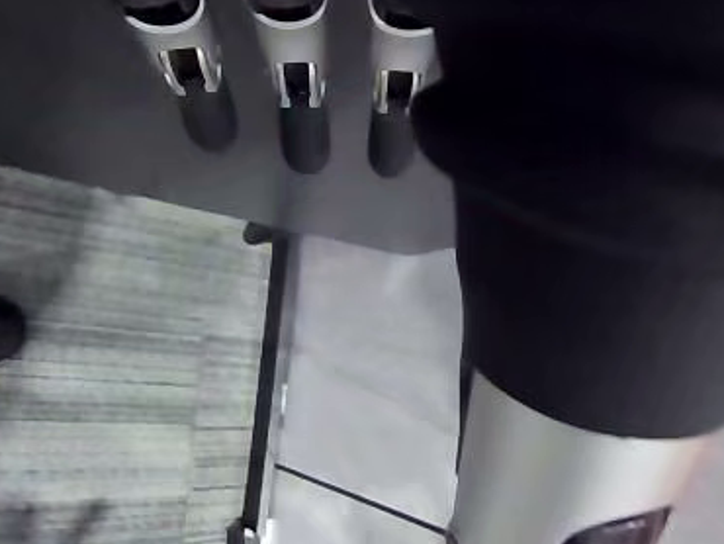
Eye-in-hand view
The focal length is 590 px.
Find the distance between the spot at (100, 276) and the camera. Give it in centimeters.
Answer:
68.6 centimeters.
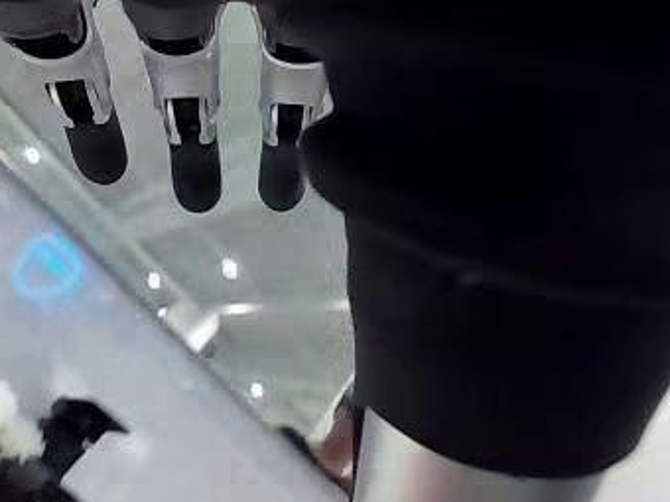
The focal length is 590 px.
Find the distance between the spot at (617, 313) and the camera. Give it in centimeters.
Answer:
6.3 centimeters.
